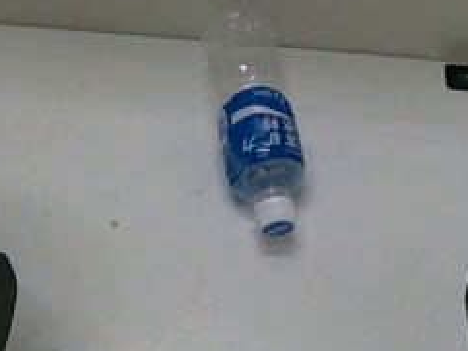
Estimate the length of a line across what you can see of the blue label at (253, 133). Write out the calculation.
Real span ≈ 5.8 cm
Edges: (222, 141), (294, 124)
Span in the image = √((294 − 222)² + (141 − 124)²) = 74 px
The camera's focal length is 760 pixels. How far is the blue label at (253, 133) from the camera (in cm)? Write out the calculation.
Distance = focal length × real span ÷ span in the image = 760 × 5.8 ÷ 74 = 59.6 cm
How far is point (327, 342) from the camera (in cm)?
55.3
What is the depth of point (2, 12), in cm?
72.4
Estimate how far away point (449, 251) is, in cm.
60.3
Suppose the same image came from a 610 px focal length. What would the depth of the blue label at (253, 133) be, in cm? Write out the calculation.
Distance = focal length × real span ÷ span in the image = 610 × 5.8 ÷ 74 = 47.8 cm
